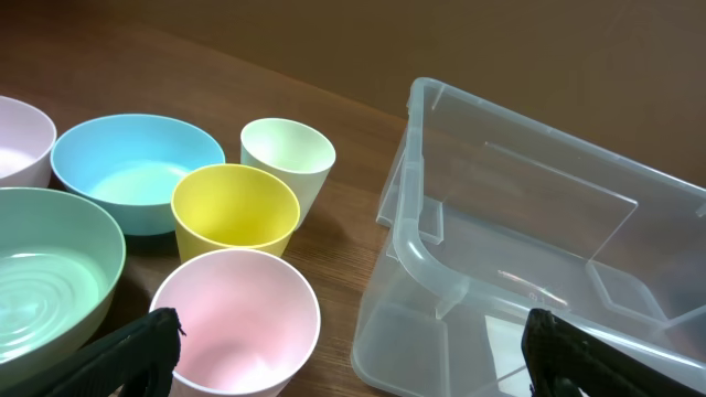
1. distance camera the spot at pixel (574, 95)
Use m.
~0.538 m.
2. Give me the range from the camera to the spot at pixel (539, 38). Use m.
~0.497 m.
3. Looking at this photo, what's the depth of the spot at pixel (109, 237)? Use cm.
~22.2 cm.
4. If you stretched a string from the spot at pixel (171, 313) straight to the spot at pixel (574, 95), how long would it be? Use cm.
~61.6 cm.
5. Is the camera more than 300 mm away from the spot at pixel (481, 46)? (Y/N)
Y.
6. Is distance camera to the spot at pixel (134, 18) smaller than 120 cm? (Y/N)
Y.
